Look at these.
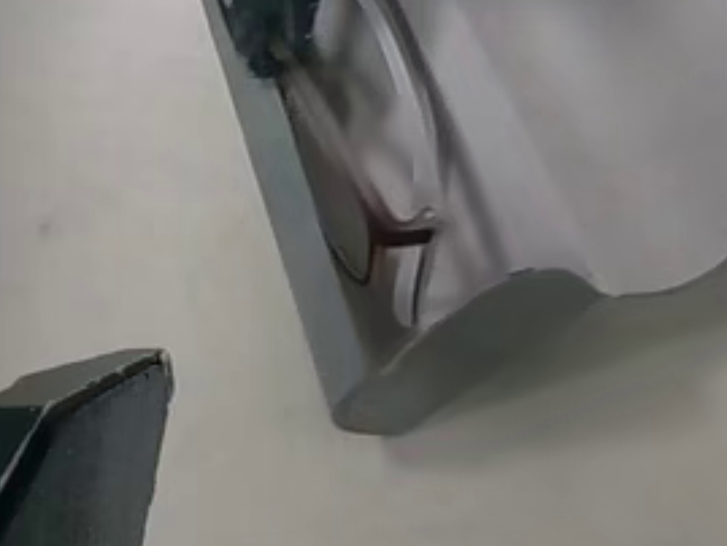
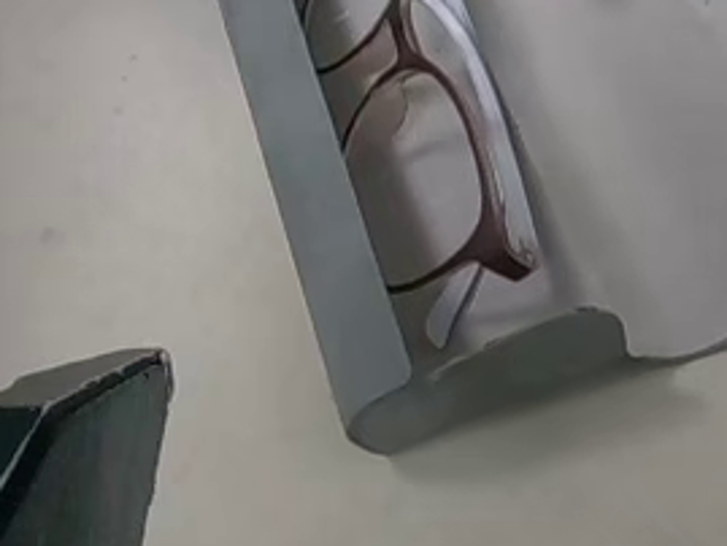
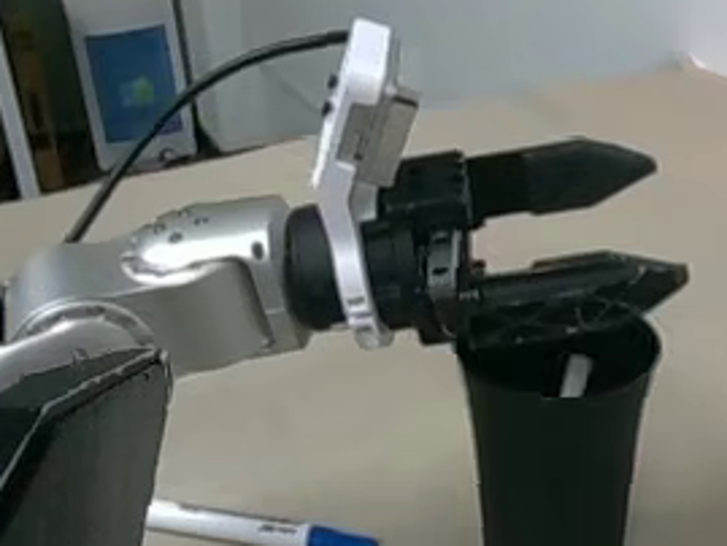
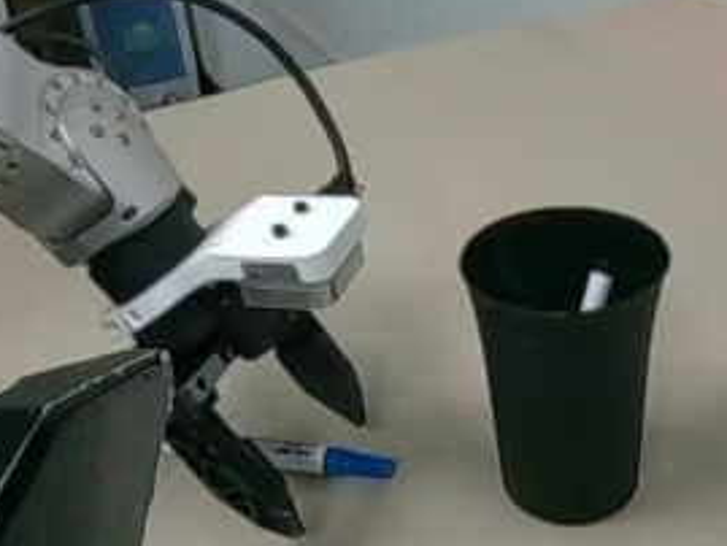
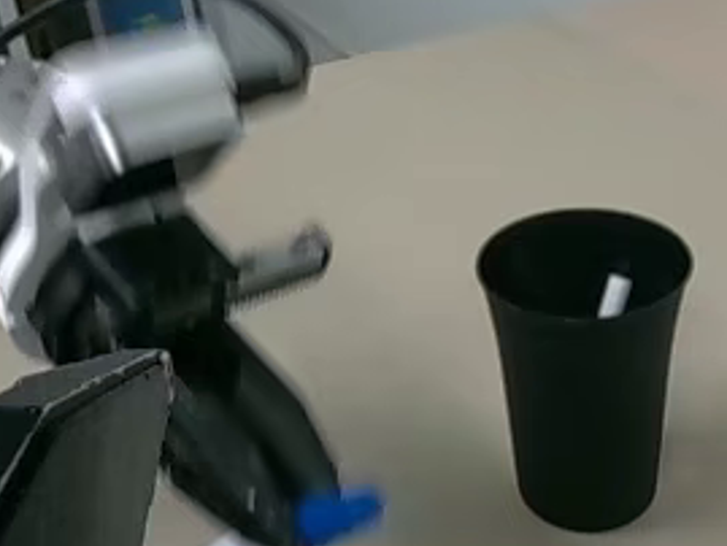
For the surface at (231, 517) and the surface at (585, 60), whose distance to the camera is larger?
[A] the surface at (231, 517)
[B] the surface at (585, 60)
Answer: [B] the surface at (585, 60)
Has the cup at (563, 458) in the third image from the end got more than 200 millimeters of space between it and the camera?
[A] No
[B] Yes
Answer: [B] Yes
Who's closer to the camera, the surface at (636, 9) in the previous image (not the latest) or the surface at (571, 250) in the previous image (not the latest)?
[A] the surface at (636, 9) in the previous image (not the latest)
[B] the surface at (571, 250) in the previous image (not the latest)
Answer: [B] the surface at (571, 250) in the previous image (not the latest)
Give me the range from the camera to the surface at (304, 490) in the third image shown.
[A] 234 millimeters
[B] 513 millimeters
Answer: [B] 513 millimeters
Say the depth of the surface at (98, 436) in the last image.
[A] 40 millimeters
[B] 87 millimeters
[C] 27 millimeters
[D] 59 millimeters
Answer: [B] 87 millimeters
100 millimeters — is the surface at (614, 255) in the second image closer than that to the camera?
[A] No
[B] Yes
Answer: [A] No
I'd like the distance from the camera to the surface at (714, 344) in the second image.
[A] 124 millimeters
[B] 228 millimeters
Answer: [B] 228 millimeters
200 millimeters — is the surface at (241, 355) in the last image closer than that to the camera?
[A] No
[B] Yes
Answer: [A] No
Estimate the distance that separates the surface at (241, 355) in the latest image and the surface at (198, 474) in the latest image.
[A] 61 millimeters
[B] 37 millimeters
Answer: [B] 37 millimeters
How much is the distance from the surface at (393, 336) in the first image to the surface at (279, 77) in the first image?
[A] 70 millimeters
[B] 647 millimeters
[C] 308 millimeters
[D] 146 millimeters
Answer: [A] 70 millimeters
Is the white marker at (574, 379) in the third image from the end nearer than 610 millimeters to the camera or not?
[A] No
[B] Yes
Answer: [B] Yes
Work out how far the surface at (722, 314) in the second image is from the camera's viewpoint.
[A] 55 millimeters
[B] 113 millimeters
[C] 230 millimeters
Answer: [C] 230 millimeters
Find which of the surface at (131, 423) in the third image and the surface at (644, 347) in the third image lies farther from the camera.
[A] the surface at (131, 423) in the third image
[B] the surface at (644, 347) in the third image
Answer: [B] the surface at (644, 347) in the third image
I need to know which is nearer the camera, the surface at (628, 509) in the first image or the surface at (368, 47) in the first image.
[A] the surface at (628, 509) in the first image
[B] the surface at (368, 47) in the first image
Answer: [A] the surface at (628, 509) in the first image
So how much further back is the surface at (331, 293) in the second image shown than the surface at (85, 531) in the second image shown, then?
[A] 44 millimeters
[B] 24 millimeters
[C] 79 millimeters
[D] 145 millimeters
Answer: [D] 145 millimeters
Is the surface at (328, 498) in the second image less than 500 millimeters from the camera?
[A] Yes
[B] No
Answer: [A] Yes
